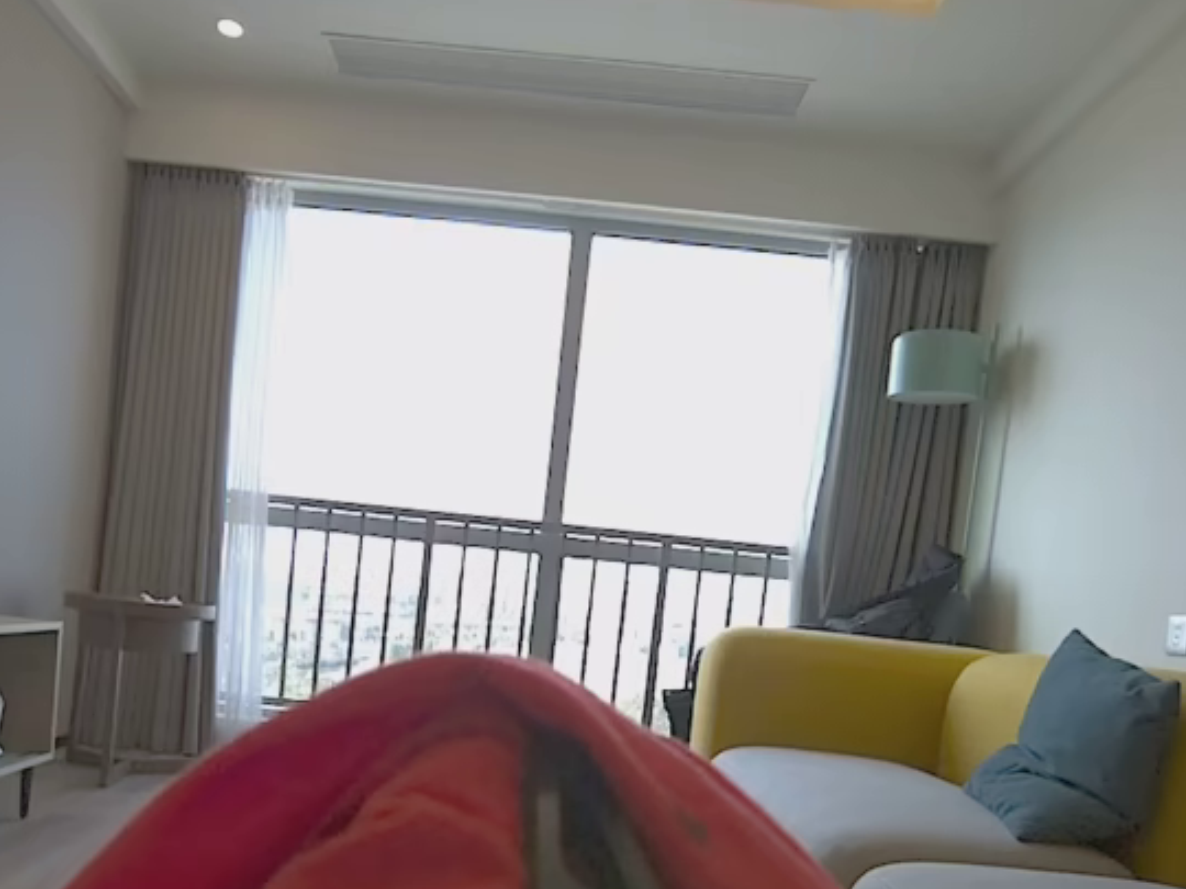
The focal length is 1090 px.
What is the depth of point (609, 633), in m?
3.77
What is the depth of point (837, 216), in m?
3.52
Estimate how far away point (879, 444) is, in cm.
350.9
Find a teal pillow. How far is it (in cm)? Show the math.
Location: (1066, 784)
Edge pixels: (1032, 842), (1143, 673)
Span in pixels = sqrt((1143 - 1032)^2 + (842 - 673)^2) = 202 px
True span: about 32.3 cm
Depth = focal length * true span / span in pixels = 1090 * 32.3 / 202 = 174.3 cm
